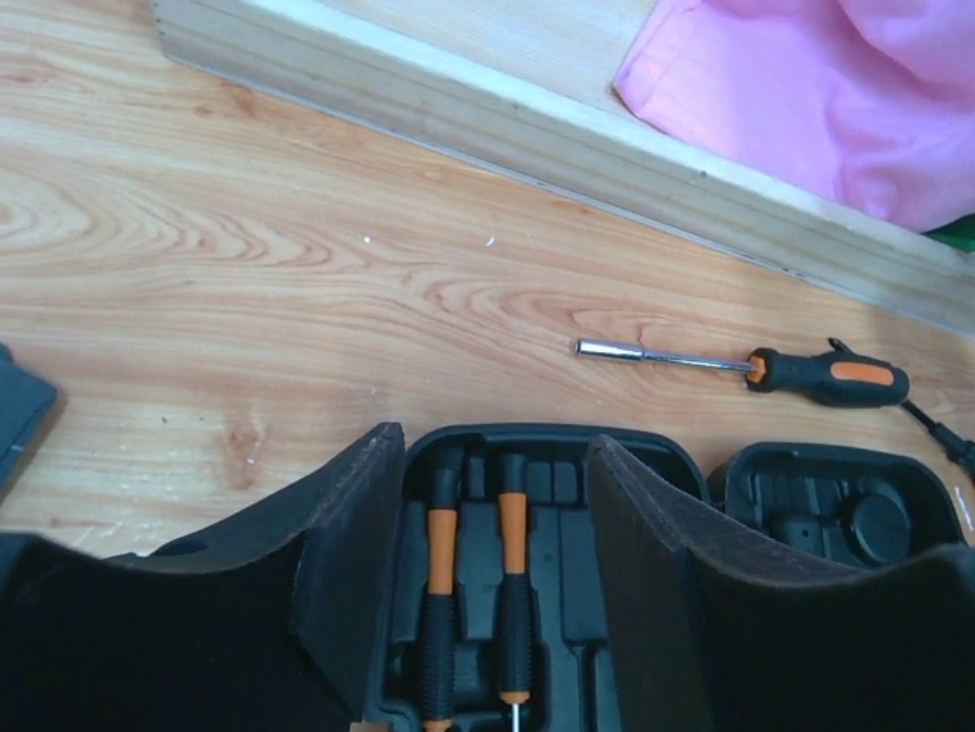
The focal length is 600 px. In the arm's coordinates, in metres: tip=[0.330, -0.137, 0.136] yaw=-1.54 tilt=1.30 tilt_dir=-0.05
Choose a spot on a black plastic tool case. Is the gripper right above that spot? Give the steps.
Black plastic tool case: at (573, 690)
Going straight down, the gripper lands at: (424, 511)
Offset right in the picture ≈ 0.064 m
Offset up in the picture ≈ -0.063 m
Picture right, in the arm's axes = (cos(yaw), sin(yaw)) = (cos(-1.54), sin(-1.54)) = (0.031, -1.000)
Picture up, in the arm's axes = (-sin(yaw), cos(yaw)) = (1.000, 0.031)
Move = offset right × picture right + offset up × picture up = 0.064 × (0.031, -1.000) + (-0.063) × (1.000, 0.031) = (-0.061, -0.066) m
Goal = tip + move = (0.330, -0.137) + (-0.061, -0.066) = (0.269, -0.203) m
Length of the move = √((-0.061)² + (-0.066)²) = 0.090 m
Lined up (within 0.02 m)? 0.090 ≥ 0.02, so no
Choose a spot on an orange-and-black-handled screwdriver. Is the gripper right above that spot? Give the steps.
Orange-and-black-handled screwdriver: at (437, 624)
Going straight down, the gripper lands at: (424, 511)
Offset right in the picture ≈ 0.009 m
Offset up in the picture ≈ -0.041 m
Picture right, in the arm's axes = (cos(yaw), sin(yaw)) = (cos(-1.54), sin(-1.54)) = (0.031, -1.000)
Picture up, in the arm's axes = (-sin(yaw), cos(yaw)) = (1.000, 0.031)
Move = offset right × picture right + offset up × picture up = 0.009 × (0.031, -1.000) + (-0.041) × (1.000, 0.031) = (-0.041, -0.010) m
Goal = tip + move = (0.330, -0.137) + (-0.041, -0.010) = (0.289, -0.147) m
Length of the move = √((-0.041)² + (-0.010)²) = 0.042 m
Lined up (within 0.02 m)? 0.042 ≥ 0.02, so no
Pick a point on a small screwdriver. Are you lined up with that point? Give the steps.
Small screwdriver: at (834, 380)
Going straight down, the gripper lands at: (424, 511)
Offset right in the picture ≈ 0.217 m
Offset up in the picture ≈ 0.084 m
Picture right, in the arm's axes = (cos(yaw), sin(yaw)) = (cos(-1.54), sin(-1.54)) = (0.031, -1.000)
Picture up, in the arm's axes = (-sin(yaw), cos(yaw)) = (1.000, 0.031)
Move = offset right × picture right + offset up × picture up = 0.217 × (0.031, -1.000) + 0.084 × (1.000, 0.031) = (0.091, -0.214) m
Goal = tip + move = (0.330, -0.137) + (0.091, -0.214) = (0.421, -0.351) m
Length of the move = √(0.091² + (-0.214)²) = 0.233 m
Lined up (within 0.02 m)? 0.233 ≥ 0.02, so no
